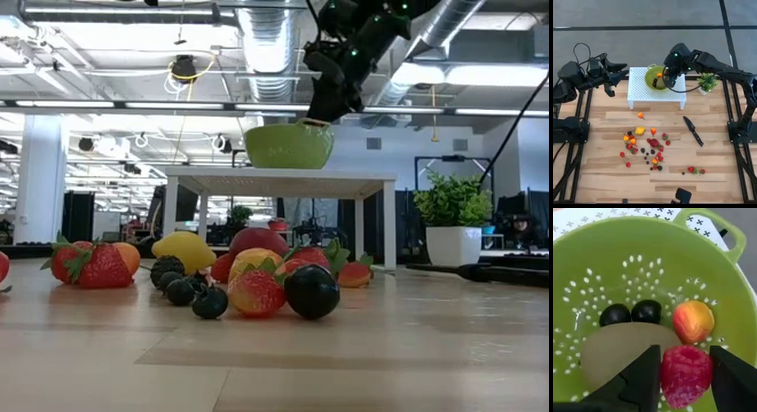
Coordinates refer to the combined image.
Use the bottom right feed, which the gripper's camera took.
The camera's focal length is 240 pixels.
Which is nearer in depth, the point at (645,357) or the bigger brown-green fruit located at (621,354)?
the point at (645,357)
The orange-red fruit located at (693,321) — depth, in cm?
~17.4 centimeters
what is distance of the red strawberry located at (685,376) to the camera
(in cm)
~9.3 centimeters
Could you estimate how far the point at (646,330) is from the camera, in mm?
~165 millimeters
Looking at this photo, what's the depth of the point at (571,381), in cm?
~16.6 centimeters
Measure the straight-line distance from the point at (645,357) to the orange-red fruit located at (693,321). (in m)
~0.090 meters
